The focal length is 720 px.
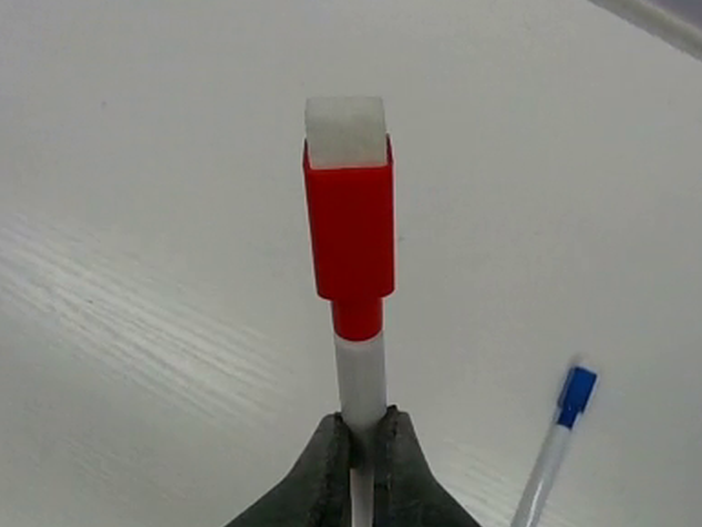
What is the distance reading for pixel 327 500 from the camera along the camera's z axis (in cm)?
9.5

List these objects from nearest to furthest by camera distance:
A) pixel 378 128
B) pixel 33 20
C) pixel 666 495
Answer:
1. pixel 378 128
2. pixel 666 495
3. pixel 33 20

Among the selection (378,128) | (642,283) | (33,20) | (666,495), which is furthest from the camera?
(33,20)

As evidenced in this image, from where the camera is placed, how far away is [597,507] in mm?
361

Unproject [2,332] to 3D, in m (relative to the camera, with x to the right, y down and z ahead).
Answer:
(-0.184, 0.037, 0.389)

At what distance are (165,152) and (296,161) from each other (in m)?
0.073

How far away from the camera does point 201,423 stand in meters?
0.375

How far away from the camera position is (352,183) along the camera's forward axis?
109 millimetres

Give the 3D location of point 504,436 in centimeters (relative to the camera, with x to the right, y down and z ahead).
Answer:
(8.1, 9.2, 37.3)

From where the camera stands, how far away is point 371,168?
0.353ft

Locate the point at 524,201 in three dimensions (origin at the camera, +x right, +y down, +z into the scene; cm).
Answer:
(9.8, -3.5, 40.9)

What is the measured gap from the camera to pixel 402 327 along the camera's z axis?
1.276 ft

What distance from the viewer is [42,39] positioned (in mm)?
436

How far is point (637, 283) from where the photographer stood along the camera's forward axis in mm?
396

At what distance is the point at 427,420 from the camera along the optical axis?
0.375 metres

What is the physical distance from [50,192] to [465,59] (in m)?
0.247

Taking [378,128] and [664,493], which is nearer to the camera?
[378,128]

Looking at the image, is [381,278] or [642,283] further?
[642,283]

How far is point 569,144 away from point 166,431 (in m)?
0.275

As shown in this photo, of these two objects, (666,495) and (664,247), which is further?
(664,247)

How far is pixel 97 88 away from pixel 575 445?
1.089 ft

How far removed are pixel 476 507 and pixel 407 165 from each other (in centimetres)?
19.3

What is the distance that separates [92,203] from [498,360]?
0.238 meters
